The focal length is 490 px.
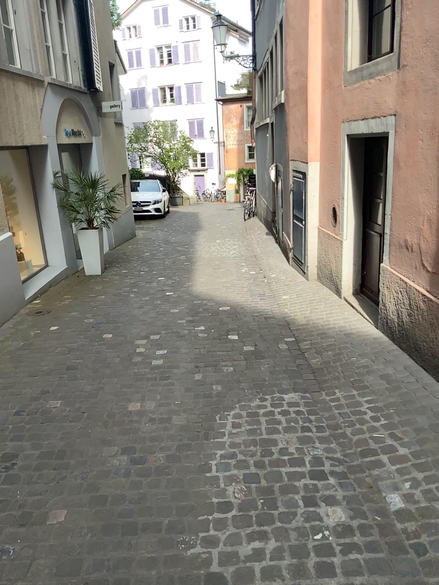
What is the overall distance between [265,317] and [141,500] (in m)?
2.82

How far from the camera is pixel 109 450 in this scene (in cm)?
271

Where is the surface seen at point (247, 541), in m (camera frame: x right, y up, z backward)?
(0.12, -1.08, -2.05)

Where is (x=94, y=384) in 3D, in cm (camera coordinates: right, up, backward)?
(-91, -71, -354)

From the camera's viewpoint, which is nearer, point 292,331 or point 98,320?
point 292,331

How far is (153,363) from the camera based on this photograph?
390cm

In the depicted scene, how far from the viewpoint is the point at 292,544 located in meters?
2.02

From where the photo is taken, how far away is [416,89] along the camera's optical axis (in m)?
3.20

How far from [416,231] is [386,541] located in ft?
6.91

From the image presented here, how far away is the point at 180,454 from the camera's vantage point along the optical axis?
2656 mm

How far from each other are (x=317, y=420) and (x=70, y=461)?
144 cm

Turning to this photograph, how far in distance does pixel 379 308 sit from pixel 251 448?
2.01 meters

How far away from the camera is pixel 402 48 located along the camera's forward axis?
336cm

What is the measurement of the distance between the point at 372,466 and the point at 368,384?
0.89 metres

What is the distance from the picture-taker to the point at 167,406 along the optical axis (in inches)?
126

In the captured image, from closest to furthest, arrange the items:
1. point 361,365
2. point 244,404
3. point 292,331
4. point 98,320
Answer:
point 244,404, point 361,365, point 292,331, point 98,320

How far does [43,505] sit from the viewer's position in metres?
2.30

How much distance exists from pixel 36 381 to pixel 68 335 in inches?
38.4

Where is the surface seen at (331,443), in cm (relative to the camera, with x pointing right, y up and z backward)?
(63, -88, -270)

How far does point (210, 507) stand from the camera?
2.25 meters

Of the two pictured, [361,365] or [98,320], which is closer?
[361,365]

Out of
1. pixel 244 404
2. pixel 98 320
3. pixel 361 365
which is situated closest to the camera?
pixel 244 404
